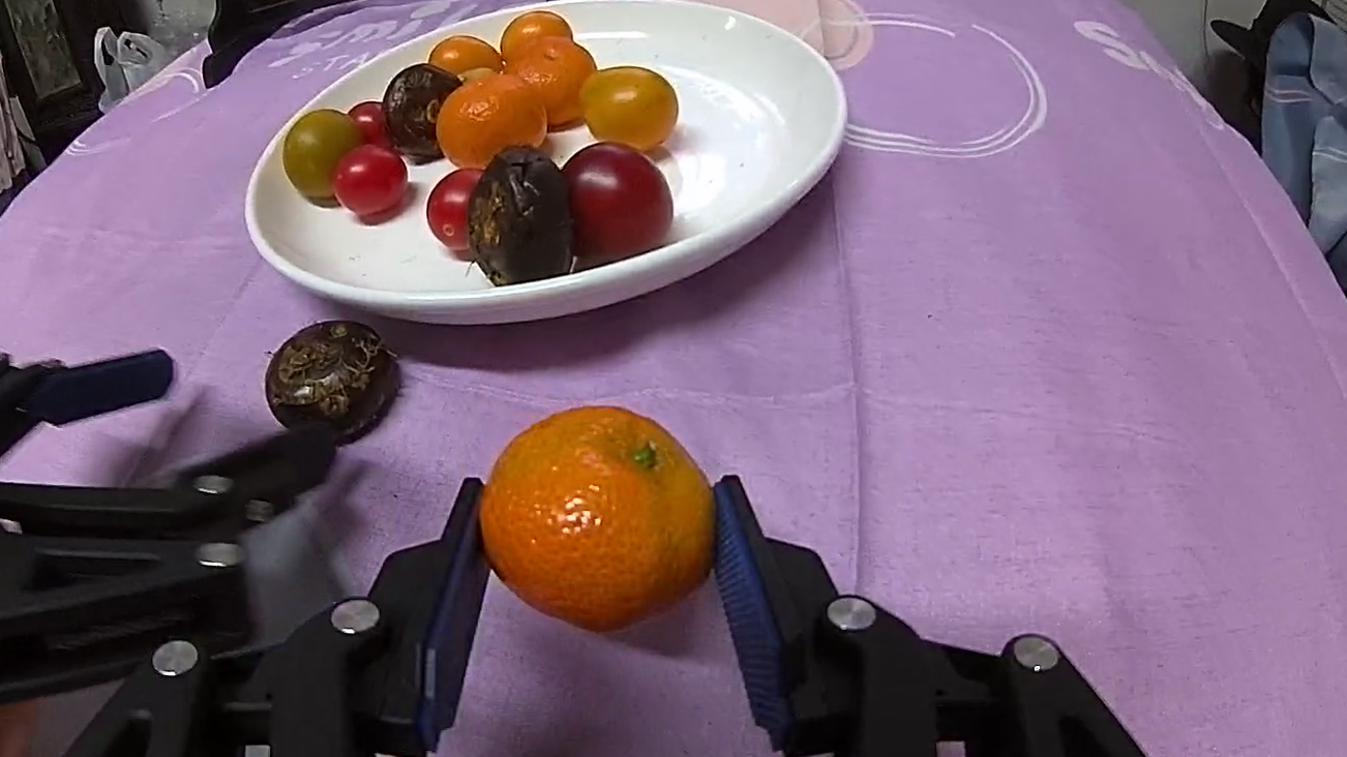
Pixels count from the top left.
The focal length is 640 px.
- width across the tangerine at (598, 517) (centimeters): 4
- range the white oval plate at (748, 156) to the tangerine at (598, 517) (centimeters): 19
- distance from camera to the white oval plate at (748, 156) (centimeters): 25
